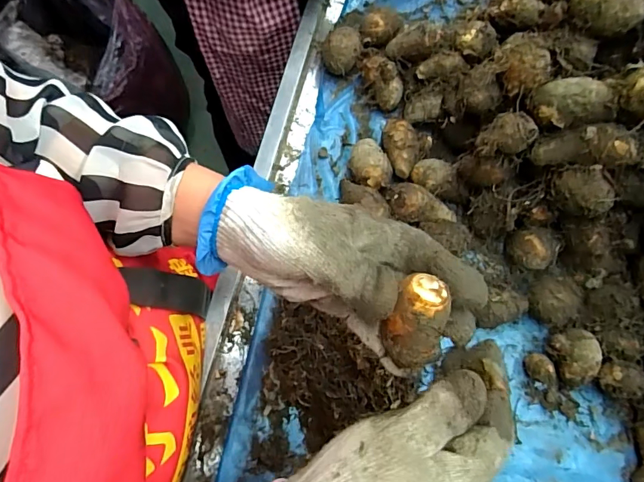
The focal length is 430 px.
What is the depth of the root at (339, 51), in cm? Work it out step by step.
Endpoints: (341, 26), (341, 75)
Actual size: about 5.9 cm
Size in the image = 75 - 26 = 49 px
Distance = focal length * actual size / size in the image = 430 * 5.9 / 49 = 51.8 cm
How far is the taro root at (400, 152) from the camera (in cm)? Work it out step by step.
Endpoints: (395, 118), (406, 179)
Actual size: about 6.8 cm
Size in the image = sqrt((406 - 395)^2 + (179 - 118)^2) = 62 px
Distance = focal length * actual size / size in the image = 430 * 6.8 / 62 = 47.2 cm
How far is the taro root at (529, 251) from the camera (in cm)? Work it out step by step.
Endpoints: (505, 247), (558, 247)
Actual size: about 5.4 cm
Size in the image = 558 - 505 = 53 px
Distance = focal length * actual size / size in the image = 430 * 5.4 / 53 = 43.8 cm
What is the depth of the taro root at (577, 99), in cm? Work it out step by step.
Endpoints: (530, 109), (614, 95)
Actual size: about 7.3 cm
Size in the image = sqrt((614 - 530)^2 + (109 - 95)^2) = 85 px
Distance = focal length * actual size / size in the image = 430 * 7.3 / 85 = 36.9 cm
